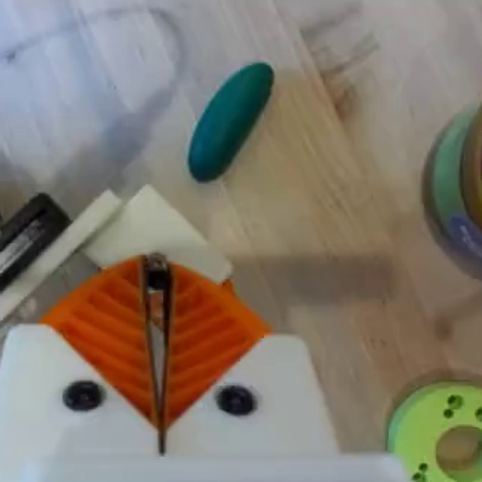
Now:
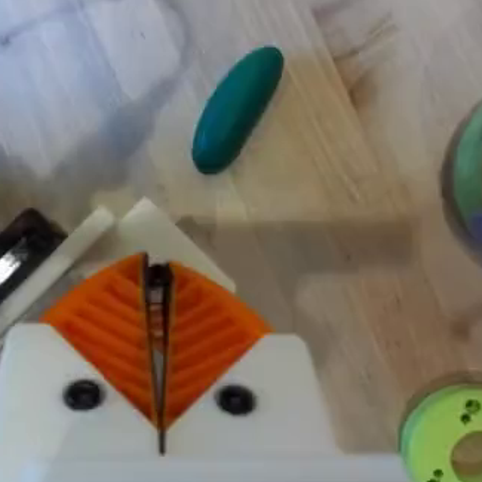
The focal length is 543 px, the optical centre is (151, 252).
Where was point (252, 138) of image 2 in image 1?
[244, 148]
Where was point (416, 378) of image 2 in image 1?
[401, 376]
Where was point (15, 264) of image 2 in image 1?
[27, 244]
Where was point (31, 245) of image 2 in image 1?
[42, 226]
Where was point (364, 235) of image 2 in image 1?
[350, 239]
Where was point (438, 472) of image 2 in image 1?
[423, 466]
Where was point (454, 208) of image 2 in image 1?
[434, 214]
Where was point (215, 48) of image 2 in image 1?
[209, 63]
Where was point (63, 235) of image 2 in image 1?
[69, 219]
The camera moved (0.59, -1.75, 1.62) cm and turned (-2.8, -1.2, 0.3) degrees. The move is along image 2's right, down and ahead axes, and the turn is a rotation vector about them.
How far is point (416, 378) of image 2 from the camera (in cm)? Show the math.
In image 1: (401, 376)
Lens distortion: small
Corrected for the turn = (401, 376) rotated by (2.8, 1.2, -0.3) degrees = (413, 348)
Parallax in y = 348 − 378 = -30 px
Pixels from centre = 348 − 252 = 96 px
Depth = (focal length × move down − pixels from centre × move ahead) / parallax = (543 × (-1.75) − 96 × 1.62) / (-30) = (-950.25 − 155.52) / (-30) = -1105.77 / (-30) = 36.9 cm
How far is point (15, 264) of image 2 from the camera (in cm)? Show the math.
In image 1: (27, 244)
Lens distortion: small
Corrected for the turn = (27, 244) rotated by (2.8, 1.2, -0.3) degrees = (39, 218)
Parallax in y = 218 − 264 = -46 px
Pixels from centre = 218 − 252 = -34 px
Depth = (focal length × move down − pixels from centre × move ahead) / parallax = (543 × (-1.75) − (-34) × 1.62) / (-46) = (-950.25 − (-55.08)) / (-46) = -895.17 / (-46) = 19.5 cm
